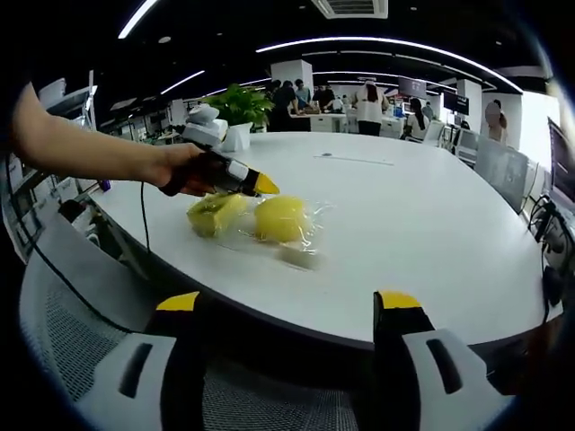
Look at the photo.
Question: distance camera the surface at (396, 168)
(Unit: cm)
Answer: 51.9 centimetres.

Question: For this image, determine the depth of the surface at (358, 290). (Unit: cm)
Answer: 19.4 centimetres.

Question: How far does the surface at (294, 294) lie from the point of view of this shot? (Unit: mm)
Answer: 200 millimetres.

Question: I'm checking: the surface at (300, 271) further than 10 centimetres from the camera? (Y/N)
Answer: Y.

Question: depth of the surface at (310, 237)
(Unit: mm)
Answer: 282 millimetres.

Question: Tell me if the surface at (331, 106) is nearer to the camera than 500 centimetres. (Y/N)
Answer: Y.

